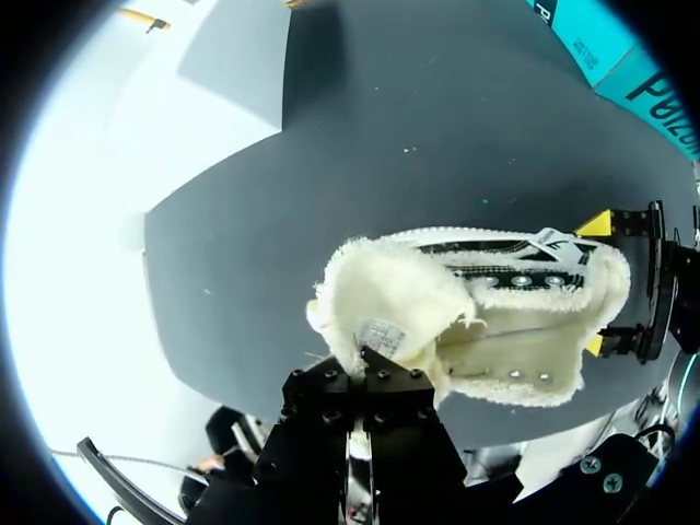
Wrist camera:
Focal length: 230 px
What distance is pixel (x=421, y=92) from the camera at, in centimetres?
16.1 centimetres
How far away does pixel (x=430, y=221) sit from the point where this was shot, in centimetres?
17.7 centimetres
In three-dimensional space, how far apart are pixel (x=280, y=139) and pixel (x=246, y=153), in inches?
2.0 inches
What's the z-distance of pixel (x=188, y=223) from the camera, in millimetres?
274 millimetres
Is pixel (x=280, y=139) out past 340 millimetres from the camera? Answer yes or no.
No
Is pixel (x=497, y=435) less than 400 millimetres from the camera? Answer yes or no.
Yes
